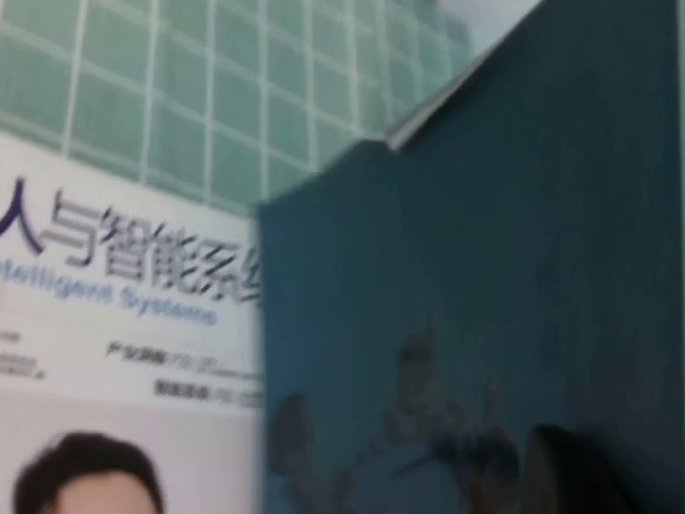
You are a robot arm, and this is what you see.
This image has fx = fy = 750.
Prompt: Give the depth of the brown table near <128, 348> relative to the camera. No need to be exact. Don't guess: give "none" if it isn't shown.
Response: none

Prompt: Where in the image can you see a magazine? Don't guess: give "none" if it isn't shown.
Response: <86, 338>

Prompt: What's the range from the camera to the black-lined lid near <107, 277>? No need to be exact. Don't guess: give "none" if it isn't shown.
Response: none

Prompt: Give an estimate of the distance between point <92, 317> and point <230, 411>. No need to be exact.
Response: about 6 cm

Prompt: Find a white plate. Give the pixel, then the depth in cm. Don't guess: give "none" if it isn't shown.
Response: none

